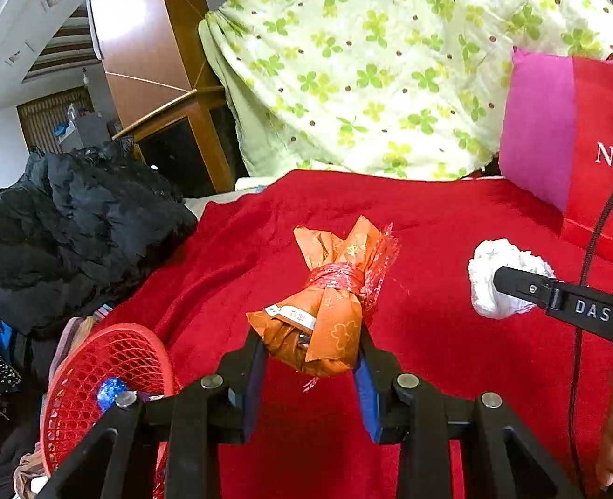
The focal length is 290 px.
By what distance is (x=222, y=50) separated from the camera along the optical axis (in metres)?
0.83

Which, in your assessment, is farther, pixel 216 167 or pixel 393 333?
pixel 216 167

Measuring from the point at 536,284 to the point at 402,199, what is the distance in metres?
0.55

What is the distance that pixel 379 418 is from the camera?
6.7 centimetres

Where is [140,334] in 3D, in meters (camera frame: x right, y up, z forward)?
(-0.183, -0.093, 0.267)

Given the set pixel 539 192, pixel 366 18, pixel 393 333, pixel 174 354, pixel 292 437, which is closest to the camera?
pixel 292 437

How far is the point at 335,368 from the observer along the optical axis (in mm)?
94

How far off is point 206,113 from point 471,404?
1.04 metres

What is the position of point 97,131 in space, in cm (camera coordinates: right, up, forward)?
(-321.4, 183.7, 327.3)

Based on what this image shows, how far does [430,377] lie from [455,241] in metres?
0.28

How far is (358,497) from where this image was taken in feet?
0.63

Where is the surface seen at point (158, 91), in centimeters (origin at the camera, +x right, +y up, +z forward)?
(-53.3, 57.1, 81.8)

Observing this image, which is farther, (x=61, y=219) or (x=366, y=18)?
(x=366, y=18)

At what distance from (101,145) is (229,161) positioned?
502mm

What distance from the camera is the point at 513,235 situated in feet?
1.41

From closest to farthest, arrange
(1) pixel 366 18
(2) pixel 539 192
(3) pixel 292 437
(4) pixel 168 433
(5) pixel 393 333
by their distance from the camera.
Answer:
(4) pixel 168 433
(3) pixel 292 437
(5) pixel 393 333
(2) pixel 539 192
(1) pixel 366 18

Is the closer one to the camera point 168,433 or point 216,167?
point 168,433

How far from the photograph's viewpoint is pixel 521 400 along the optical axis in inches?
8.24

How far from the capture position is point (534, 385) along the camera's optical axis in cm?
21.5

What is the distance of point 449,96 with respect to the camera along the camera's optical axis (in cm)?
78.9

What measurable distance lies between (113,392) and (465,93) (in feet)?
3.71

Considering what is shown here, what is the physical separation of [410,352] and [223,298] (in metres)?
0.35

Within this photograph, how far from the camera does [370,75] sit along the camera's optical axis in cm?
83.7
